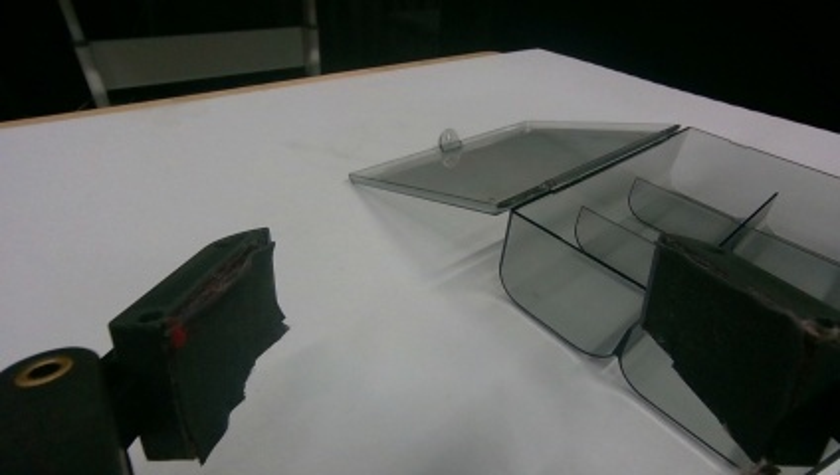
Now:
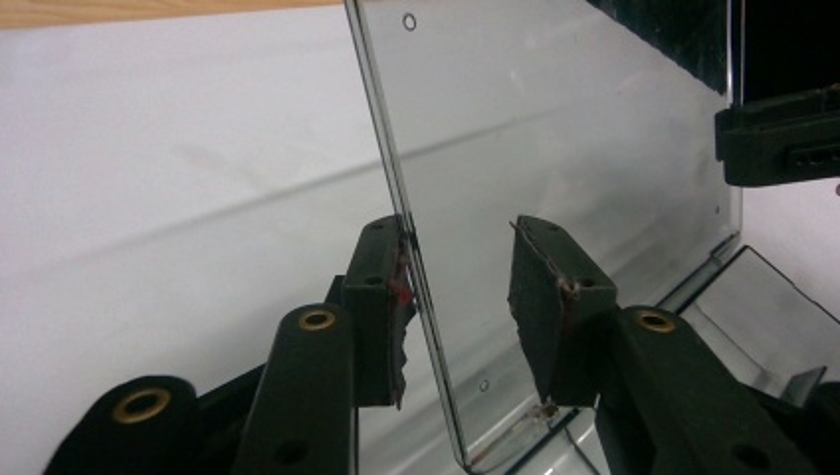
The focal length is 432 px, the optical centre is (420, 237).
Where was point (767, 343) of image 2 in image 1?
[735, 197]
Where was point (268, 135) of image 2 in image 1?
[339, 135]
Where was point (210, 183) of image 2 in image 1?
[307, 157]
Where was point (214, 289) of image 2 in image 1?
[321, 200]
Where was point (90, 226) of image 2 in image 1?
[238, 178]
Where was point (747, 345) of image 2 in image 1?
[723, 206]
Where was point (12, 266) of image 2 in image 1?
[199, 196]
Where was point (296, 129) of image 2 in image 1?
[356, 131]
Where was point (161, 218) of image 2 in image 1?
[280, 173]
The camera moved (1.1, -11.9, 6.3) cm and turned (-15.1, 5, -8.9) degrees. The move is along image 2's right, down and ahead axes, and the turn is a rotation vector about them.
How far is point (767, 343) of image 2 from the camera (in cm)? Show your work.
Same point in image 1: (735, 197)
Lens distortion: small
With the camera's turn undone = (735, 197) rotated by (15.1, -5, 8.9) degrees = (704, 130)
Parallax in y = 130 - 343 = -213 px
Pixels from centre = 130 - 237 = -107 px
Depth = (focal length * move down - pixels from centre * move ahead) / parallax = (432 * (-11.9) - (-107) * 6.3) / (-213) = (-5140.8 - (-674.1)) / (-213) = -4466.7 / (-213) = 21.0 cm
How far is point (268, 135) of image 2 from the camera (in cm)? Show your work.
Same point in image 1: (339, 135)
Lens distortion: small
With the camera's turn undone = (339, 135) rotated by (15.1, -5, 8.9) degrees = (317, -16)
Parallax in y = -16 - 135 = -151 px
Pixels from centre = -16 - 237 = -253 px
Depth = (focal length * move down - pixels from centre * move ahead) / parallax = (432 * (-11.9) - (-253) * 6.3) / (-151) = (-5140.8 - (-1593.9)) / (-151) = -3546.9 / (-151) = 23.5 cm
